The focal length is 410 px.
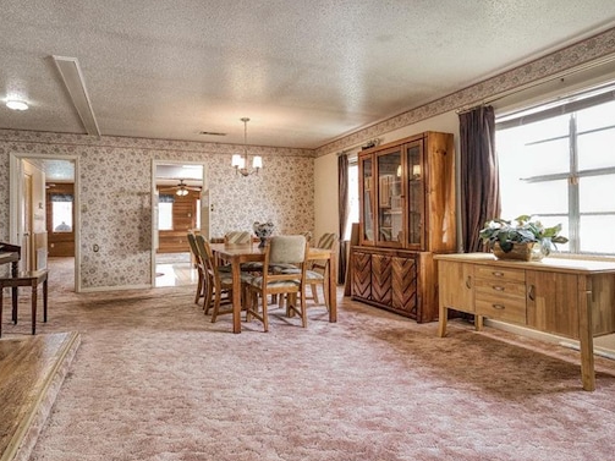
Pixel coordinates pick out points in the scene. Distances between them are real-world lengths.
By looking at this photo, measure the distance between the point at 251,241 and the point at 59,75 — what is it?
2685 mm

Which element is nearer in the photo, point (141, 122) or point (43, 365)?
point (43, 365)

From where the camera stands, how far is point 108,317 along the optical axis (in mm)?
4508

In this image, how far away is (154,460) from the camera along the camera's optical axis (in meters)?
1.75

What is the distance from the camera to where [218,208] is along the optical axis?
710 centimetres

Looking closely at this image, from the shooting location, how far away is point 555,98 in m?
3.46

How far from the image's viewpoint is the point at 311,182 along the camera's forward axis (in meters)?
7.71

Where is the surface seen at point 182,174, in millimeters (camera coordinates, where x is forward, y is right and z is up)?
(10748, -3248, 1467)

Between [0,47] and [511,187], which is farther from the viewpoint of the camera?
[511,187]

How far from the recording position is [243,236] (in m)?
5.87

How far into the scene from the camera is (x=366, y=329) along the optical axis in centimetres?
393

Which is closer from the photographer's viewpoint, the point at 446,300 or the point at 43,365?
the point at 43,365

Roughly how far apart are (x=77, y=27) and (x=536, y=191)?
3.99 meters

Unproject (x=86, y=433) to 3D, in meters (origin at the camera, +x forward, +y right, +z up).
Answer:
(1.98, -1.06, -0.98)

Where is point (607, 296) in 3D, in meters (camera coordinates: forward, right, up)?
(2.61, 1.91, -0.42)

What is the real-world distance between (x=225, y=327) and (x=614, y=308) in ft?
10.3

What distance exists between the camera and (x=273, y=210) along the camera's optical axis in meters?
7.44

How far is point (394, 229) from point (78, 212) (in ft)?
15.5

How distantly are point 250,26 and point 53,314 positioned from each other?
12.7ft

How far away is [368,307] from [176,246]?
9.25 meters

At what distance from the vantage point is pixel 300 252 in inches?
156

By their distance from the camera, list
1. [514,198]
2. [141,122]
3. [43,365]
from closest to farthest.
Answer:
[43,365] → [514,198] → [141,122]

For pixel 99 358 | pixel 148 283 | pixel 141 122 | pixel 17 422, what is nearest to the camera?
pixel 17 422
